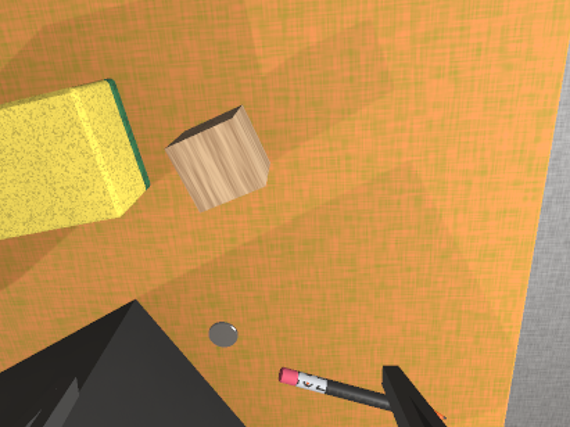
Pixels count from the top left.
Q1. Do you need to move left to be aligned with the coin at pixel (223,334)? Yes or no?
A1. yes

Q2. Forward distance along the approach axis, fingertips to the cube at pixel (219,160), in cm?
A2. about 8 centimetres

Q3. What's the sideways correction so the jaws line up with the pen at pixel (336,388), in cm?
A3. right: 5 centimetres

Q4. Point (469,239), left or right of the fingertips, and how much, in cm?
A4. right: 12 centimetres

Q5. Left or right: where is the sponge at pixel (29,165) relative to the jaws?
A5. left

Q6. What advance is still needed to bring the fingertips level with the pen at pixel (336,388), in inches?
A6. about 5 inches

